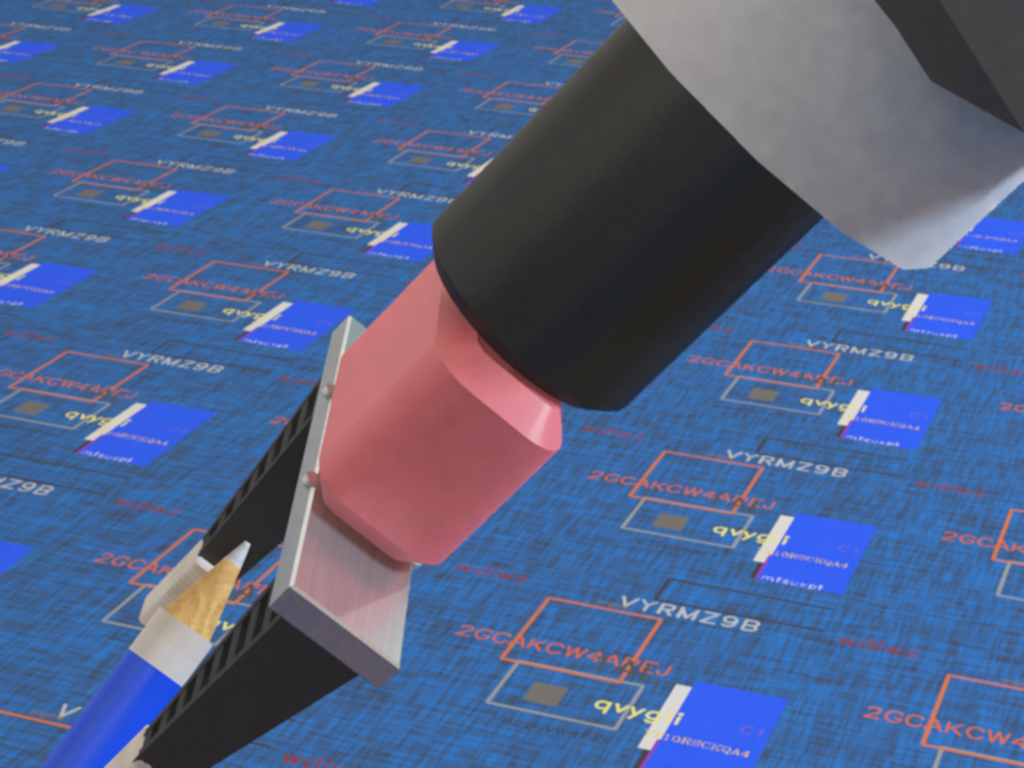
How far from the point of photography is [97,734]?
1.325ft

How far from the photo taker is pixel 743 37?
0.308 metres

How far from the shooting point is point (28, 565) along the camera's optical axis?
1265 mm

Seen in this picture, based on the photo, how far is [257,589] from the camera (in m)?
1.243

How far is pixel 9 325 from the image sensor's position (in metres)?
1.639

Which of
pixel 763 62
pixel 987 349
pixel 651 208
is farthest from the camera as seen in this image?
pixel 987 349

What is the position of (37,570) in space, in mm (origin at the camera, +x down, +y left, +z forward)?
(110, 279, 1259)

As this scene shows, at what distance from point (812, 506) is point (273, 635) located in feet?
3.452

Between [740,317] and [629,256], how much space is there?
4.481ft

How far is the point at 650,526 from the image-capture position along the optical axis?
4.375 ft

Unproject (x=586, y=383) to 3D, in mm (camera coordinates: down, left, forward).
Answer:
(0, -12, 350)

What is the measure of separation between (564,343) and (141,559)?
96.5 cm

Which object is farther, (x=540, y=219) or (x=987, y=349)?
(x=987, y=349)

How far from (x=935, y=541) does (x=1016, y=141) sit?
3.375 feet

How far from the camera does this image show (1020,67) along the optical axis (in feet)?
0.911

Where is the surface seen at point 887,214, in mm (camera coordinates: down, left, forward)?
(-25, -56, 320)

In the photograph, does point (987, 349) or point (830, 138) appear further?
point (987, 349)

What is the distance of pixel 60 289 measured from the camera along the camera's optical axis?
171.9 centimetres

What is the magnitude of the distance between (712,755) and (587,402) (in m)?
0.760

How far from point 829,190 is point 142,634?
6.70 inches

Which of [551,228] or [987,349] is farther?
[987,349]

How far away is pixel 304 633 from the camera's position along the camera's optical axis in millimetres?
337

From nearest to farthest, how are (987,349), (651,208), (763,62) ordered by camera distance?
(763,62) → (651,208) → (987,349)
